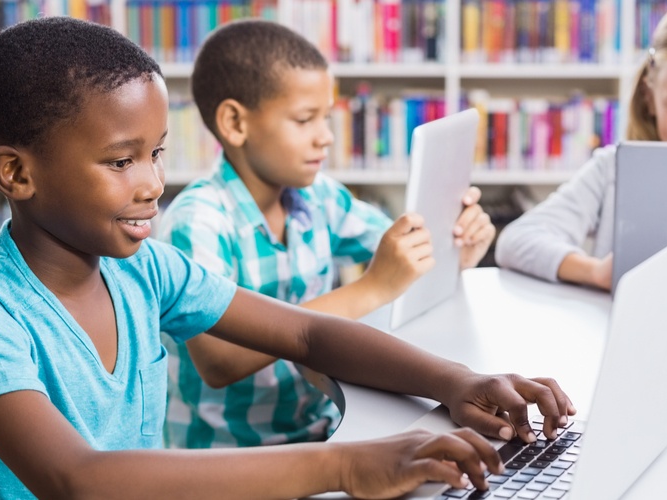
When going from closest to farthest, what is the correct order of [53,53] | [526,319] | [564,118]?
1. [53,53]
2. [526,319]
3. [564,118]

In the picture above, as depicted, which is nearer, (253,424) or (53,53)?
(53,53)

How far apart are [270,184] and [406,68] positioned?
5.73 feet

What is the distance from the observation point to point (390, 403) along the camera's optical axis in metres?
1.13

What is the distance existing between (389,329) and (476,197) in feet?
0.90

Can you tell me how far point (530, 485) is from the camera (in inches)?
35.3

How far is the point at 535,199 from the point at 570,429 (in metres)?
2.66

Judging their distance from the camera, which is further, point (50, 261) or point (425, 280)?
point (425, 280)

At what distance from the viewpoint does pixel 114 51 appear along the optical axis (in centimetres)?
106

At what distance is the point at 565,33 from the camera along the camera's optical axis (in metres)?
3.31

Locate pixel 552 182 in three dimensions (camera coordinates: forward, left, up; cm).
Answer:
(350, -71, 22)

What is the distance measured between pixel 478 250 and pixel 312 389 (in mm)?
332

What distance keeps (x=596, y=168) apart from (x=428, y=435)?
1129 millimetres

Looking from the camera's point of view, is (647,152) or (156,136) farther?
(647,152)

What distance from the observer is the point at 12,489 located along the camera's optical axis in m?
1.04

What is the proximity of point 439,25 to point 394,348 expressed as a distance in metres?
2.32

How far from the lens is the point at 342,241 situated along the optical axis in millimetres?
1839

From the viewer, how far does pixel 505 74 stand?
337 cm

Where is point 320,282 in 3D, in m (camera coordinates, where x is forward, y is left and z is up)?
(1.74, 0.02, -0.05)

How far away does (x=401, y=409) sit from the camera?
1113 mm

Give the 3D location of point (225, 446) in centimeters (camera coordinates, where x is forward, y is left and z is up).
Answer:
(161, 16, -29)

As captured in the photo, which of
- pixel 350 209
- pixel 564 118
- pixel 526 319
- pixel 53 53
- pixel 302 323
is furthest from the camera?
pixel 564 118

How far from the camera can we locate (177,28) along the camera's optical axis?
3.39 m
